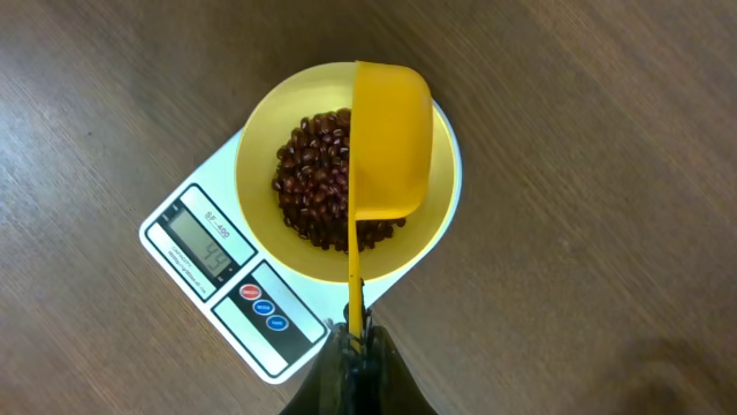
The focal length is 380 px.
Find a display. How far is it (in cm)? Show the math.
Pixel: (209, 254)
Opposite edges: (175, 216), (222, 269)
Size in the image = sqrt((222 - 175)^2 + (269 - 216)^2) = 71 px
Real size: about 5.0 cm
Distance from the camera = focal length * real size / size in the image = 380 * 5.0 / 71 = 26.8 cm
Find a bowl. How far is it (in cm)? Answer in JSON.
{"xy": [316, 91], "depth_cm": 22.1}
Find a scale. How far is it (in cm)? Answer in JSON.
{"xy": [267, 307], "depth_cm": 26.2}
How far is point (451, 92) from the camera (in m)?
0.289
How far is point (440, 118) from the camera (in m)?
0.202
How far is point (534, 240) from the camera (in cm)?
28.4
